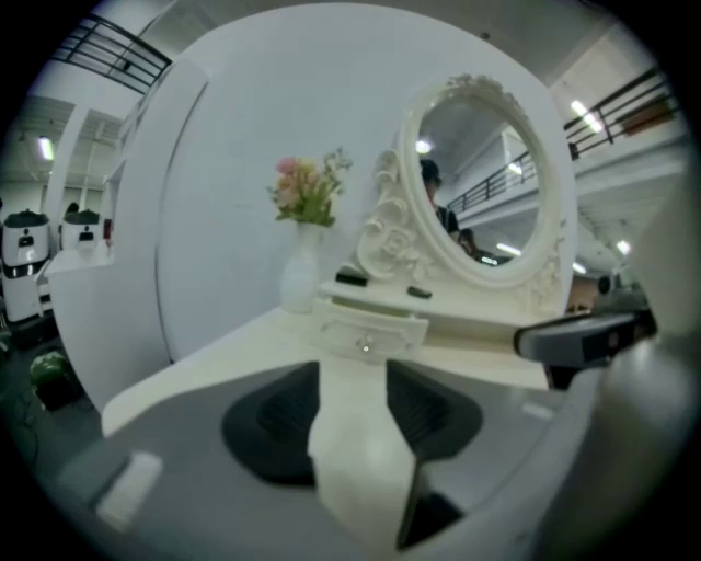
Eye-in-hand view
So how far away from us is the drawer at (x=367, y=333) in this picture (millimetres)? around 217 millimetres
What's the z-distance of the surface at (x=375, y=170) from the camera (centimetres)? around 36.1 centimetres
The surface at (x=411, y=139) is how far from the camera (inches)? around 12.5 inches
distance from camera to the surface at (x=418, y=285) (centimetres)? around 37.3 centimetres
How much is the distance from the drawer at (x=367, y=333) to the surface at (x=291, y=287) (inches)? around 8.0 inches
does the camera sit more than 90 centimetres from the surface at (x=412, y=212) no
